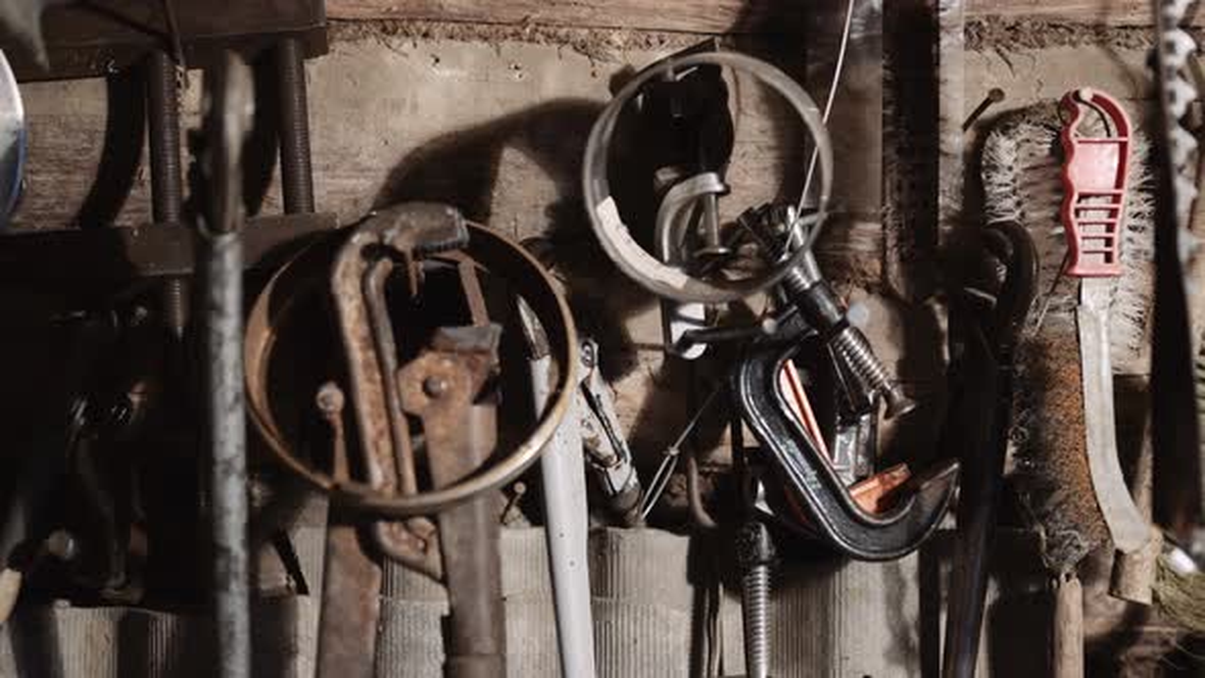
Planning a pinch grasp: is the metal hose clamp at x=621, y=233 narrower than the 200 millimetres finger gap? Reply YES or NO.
YES
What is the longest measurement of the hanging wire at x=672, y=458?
99 millimetres or so.
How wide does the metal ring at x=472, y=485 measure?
Close to 191 millimetres.
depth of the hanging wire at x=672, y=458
The camera is 1200 millimetres from the hanging wire at x=672, y=458.
